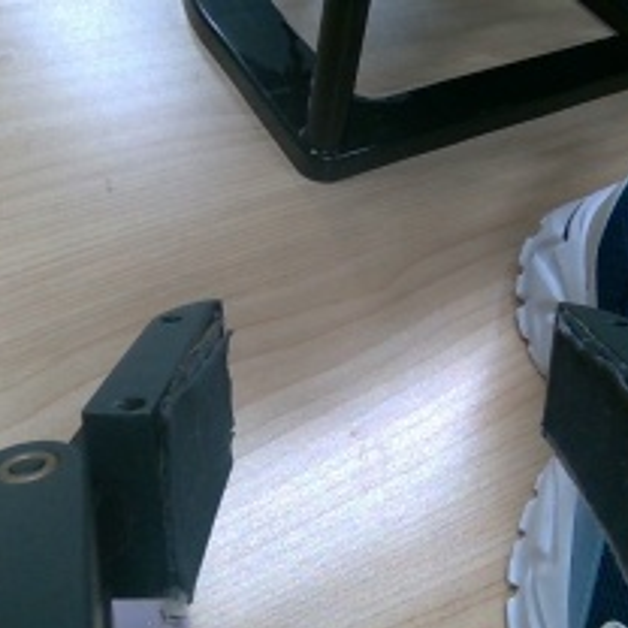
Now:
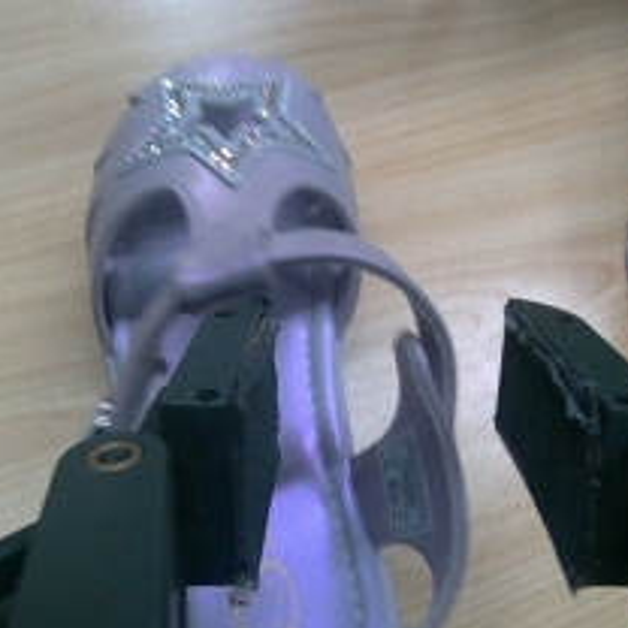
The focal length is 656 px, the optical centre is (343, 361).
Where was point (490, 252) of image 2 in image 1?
out of view
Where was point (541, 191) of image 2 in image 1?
[411, 541]
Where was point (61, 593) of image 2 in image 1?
on the gripper
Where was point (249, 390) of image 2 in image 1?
on the gripper
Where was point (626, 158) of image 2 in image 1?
[500, 475]
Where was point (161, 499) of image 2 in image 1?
on the gripper
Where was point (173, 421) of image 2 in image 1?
on the gripper
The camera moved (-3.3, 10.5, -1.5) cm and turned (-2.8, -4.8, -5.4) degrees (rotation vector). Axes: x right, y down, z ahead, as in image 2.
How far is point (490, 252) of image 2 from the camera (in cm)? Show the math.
In image 1: out of view, so can't triangulate
Estimated depth ≈ 20.3 cm
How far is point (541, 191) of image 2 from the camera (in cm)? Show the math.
In image 1: (411, 541)
Lens distortion: small
Corrected for the turn = (411, 541) rotated by (2.8, 4.8, 5.4) degrees = (450, 517)
Parallax in y = 517 - 191 = 326 px
Pixels from centre = 517 - 361 = 156 px
Depth = (focal length · move down - pixels from centre · move ahead) / parallax = (656 · 10.5 - 156 · (-1.5)) / 326 = (6888 - (-234)) / 326 = 7122 / 326 = 21.8 cm
